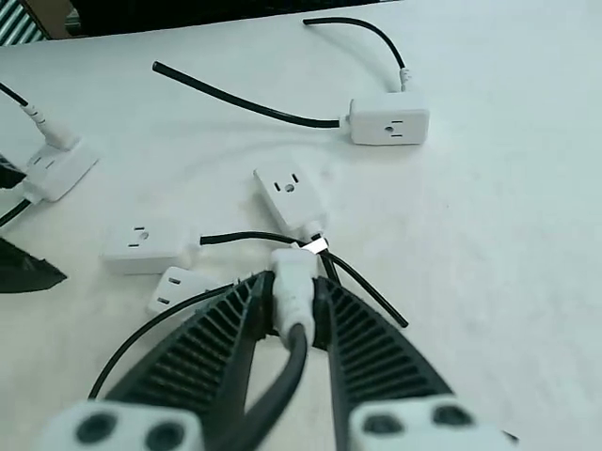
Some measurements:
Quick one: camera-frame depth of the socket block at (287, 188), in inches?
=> Approximately 10.0in
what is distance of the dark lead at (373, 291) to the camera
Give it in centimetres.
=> Approximately 22.8cm
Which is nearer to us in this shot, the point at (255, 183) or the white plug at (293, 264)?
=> The white plug at (293, 264)
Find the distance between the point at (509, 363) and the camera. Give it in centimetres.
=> Approximately 20.8cm
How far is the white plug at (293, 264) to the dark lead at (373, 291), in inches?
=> Approximately 3.8in
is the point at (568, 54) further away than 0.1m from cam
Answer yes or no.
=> Yes
